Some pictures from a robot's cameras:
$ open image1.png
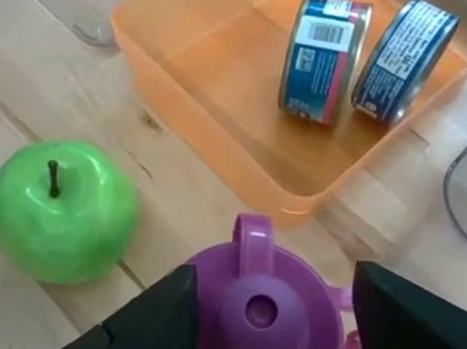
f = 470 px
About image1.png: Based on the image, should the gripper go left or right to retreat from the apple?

right

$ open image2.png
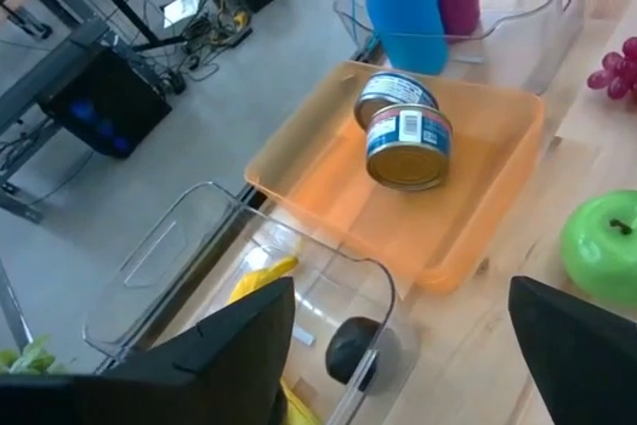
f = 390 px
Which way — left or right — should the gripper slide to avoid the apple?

left

